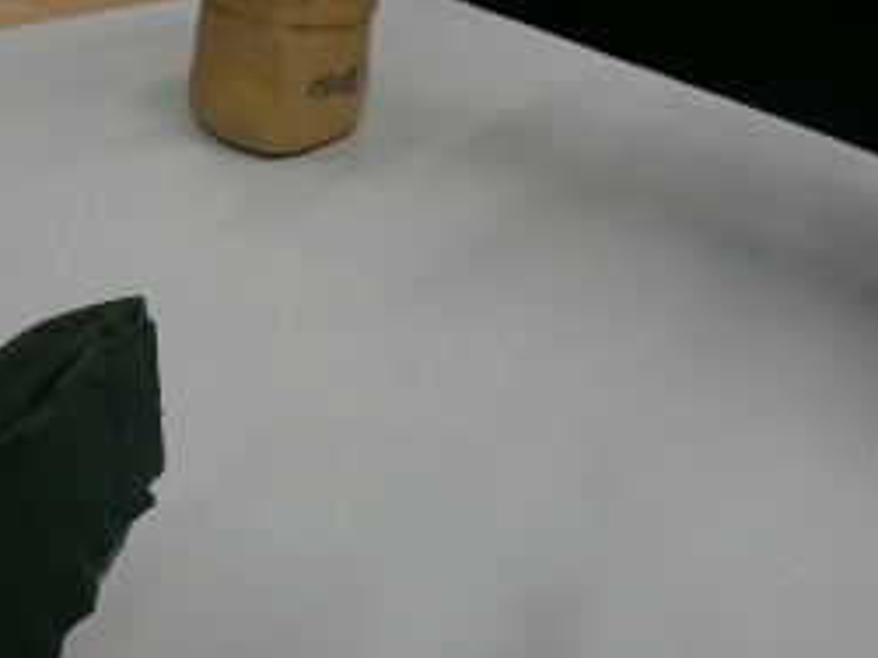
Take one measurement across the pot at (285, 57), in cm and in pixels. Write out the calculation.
Real size ≈ 7.1 cm
Edge pixels: (201, 13), (367, 34)
Size in the image = √((367 - 201)² + (34 - 13)²) = 167 px
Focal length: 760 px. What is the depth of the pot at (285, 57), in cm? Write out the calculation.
Distance = focal length × real size / size in the image = 760 × 7.1 / 167 = 32.3 cm
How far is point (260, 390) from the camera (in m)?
0.232
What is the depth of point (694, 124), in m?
0.480
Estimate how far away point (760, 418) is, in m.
0.266
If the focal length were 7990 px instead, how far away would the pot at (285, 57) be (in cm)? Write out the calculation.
Distance = focal length × real size / size in the image = 7990 × 7.1 / 167 = 339.7 cm
